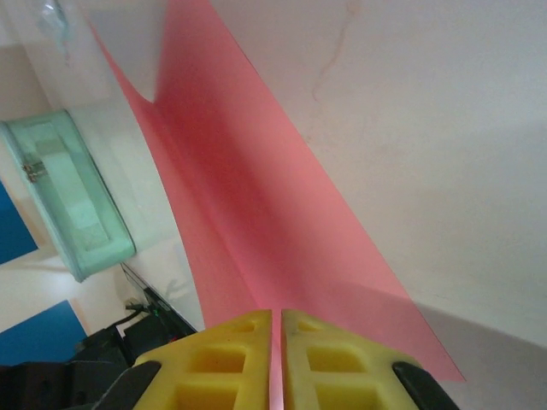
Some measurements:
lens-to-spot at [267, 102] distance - 13.0 cm.
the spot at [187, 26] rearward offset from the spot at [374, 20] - 6.7 cm.
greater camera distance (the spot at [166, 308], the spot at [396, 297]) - The spot at [166, 308].
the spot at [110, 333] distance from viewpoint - 46.4 cm.
